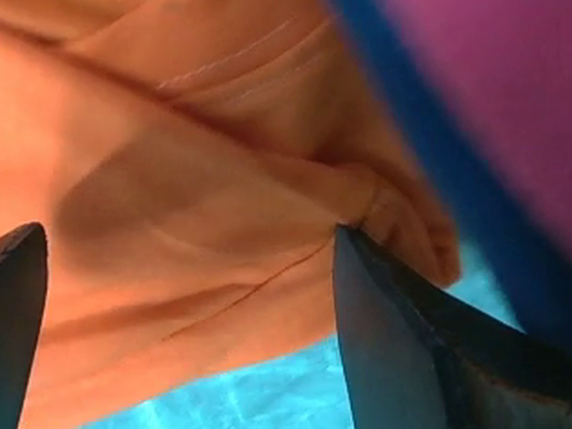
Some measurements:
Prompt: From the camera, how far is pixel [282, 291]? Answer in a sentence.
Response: Judging by eye, pixel [282, 291] is 166 millimeters from the camera.

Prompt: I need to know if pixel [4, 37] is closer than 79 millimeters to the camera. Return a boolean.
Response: false

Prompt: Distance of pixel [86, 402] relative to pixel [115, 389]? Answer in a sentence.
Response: The Euclidean distance from pixel [115, 389] to pixel [86, 402] measures 11 millimeters.

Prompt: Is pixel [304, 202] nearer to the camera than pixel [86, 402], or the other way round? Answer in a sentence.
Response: When pixel [86, 402] and pixel [304, 202] are compared by distance to the camera, the closer is pixel [304, 202].

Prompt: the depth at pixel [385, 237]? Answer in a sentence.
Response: Pixel [385, 237] lies at roughly 156 millimeters from the camera.

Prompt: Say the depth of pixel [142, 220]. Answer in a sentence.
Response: Pixel [142, 220] has a depth from the camera of 158 millimeters.

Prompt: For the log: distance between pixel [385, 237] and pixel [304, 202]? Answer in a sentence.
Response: The straight-line distance between pixel [385, 237] and pixel [304, 202] is 19 millimeters.

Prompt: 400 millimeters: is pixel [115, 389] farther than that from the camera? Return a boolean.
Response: false

